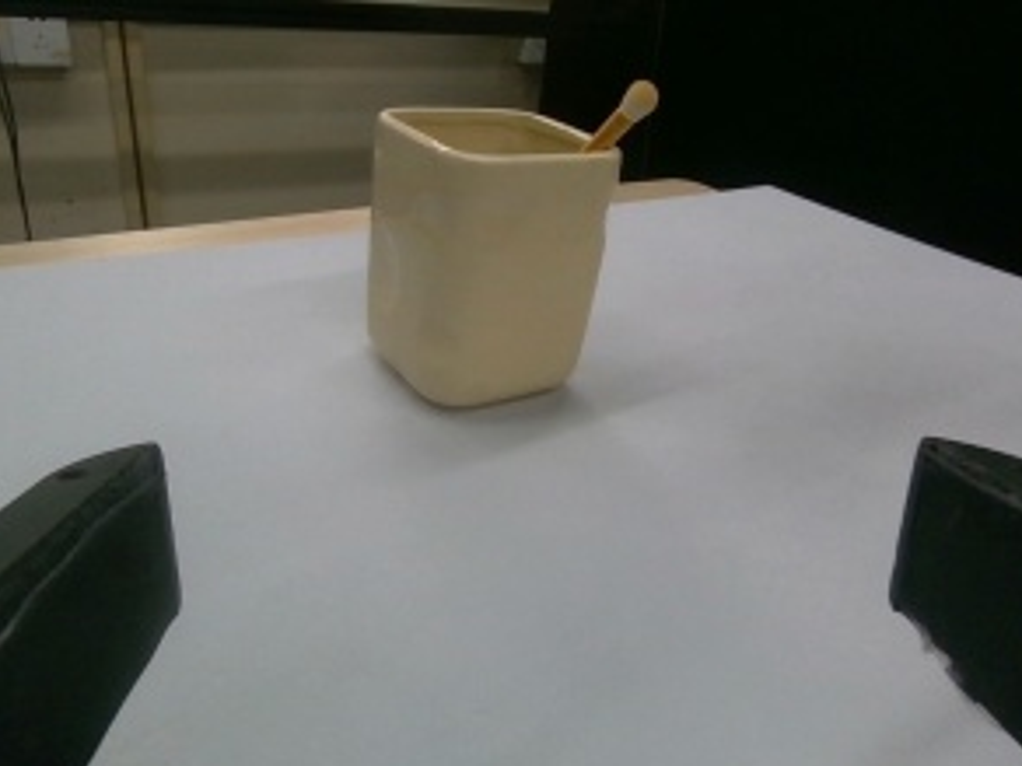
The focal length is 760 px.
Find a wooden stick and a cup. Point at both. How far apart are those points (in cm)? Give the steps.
Wooden stick: pixel (628, 117), depth ≈ 29.1 cm
Cup: pixel (488, 257), depth ≈ 28.5 cm
Offset across the image ≈ 7.7 cm
Depth offset = 29.1 - 28.5 = 0.6 cm
Straight-line distance = √(offset across the image² + depth offset²) = √(7.7² + 0.6²) = 7.7 cm
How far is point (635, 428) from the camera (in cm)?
33.5
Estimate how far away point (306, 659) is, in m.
0.21
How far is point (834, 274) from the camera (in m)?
0.53
